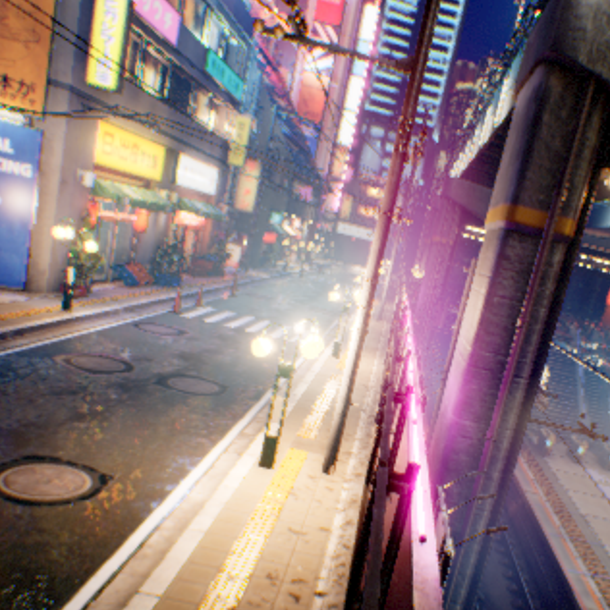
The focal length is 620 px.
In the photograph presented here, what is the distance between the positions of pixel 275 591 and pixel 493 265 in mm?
8773

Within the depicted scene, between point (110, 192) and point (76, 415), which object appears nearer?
point (76, 415)

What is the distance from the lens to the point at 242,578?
21.1 feet

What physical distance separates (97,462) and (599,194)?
2277 centimetres

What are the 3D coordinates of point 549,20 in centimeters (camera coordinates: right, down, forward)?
(481, -551, 1218)

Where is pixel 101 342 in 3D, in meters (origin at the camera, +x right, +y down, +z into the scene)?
(-4.84, 1.04, 16.28)

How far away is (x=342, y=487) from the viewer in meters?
9.28

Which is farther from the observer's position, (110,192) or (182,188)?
(182,188)

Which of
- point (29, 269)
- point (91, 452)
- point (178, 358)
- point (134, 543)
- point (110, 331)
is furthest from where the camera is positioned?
point (29, 269)

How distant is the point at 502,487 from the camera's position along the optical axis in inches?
544

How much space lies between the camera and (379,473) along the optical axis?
3.91m

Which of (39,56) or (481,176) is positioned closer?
(39,56)

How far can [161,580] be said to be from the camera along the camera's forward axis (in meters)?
6.21

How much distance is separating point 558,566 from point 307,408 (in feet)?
45.8

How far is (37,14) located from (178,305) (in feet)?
28.9

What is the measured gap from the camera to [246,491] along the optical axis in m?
8.59

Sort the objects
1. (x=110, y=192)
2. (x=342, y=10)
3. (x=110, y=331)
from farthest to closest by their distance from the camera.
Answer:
(x=342, y=10)
(x=110, y=192)
(x=110, y=331)

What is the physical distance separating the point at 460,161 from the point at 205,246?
20725 millimetres

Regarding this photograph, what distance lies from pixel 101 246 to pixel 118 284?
106 inches

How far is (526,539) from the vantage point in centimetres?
2456

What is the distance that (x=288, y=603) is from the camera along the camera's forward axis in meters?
6.09

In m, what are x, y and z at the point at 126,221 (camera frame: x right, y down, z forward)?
(-6.34, -2.91, 24.97)

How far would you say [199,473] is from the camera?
9.44m
